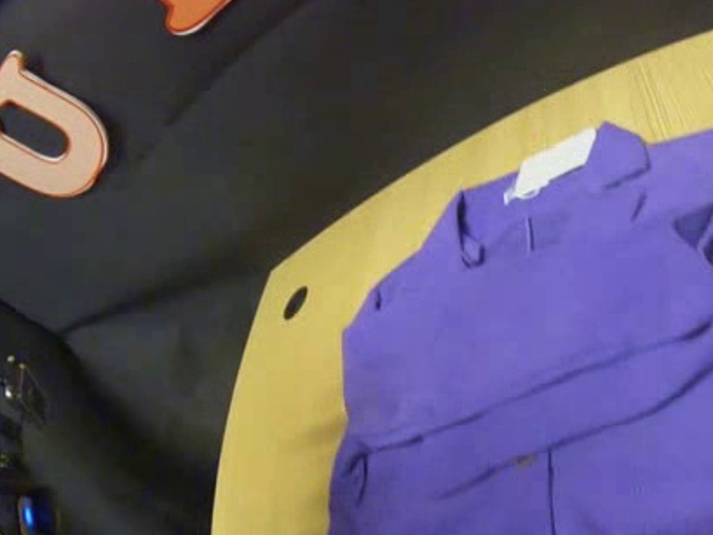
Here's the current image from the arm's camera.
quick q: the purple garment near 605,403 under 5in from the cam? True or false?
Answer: false
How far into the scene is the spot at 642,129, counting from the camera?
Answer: The spot at 642,129 sits about 46.4cm away.
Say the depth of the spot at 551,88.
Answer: 62.9cm or so.
